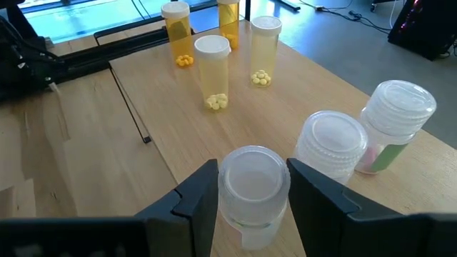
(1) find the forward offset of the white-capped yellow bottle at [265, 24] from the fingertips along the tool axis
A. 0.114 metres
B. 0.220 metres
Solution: A
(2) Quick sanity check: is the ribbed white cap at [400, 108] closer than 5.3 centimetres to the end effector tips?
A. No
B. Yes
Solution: A
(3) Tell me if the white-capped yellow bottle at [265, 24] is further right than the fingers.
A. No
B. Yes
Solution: B
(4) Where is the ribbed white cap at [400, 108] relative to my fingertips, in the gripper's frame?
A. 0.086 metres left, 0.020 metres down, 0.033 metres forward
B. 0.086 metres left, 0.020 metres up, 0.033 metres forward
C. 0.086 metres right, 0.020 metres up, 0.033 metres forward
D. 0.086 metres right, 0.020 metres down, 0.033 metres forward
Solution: C
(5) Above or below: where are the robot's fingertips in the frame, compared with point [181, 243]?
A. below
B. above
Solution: B
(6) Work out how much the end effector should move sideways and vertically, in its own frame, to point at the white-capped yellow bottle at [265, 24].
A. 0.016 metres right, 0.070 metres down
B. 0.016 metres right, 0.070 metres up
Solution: B
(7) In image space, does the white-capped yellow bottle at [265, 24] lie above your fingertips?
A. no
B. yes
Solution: B
